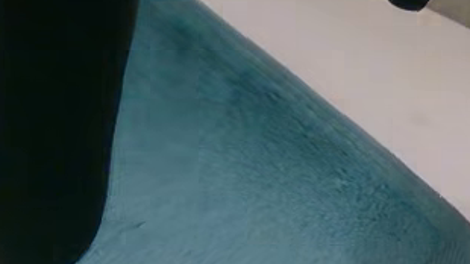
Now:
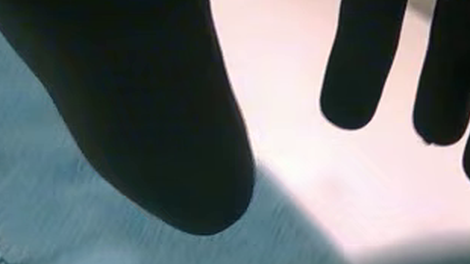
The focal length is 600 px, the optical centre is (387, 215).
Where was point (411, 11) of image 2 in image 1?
out of view
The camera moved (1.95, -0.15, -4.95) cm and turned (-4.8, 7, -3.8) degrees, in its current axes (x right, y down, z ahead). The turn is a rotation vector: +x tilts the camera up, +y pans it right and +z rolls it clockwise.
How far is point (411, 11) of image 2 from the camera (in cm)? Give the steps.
Same point in image 1: out of view, so can't triangulate
Depth ≈ 65.7 cm
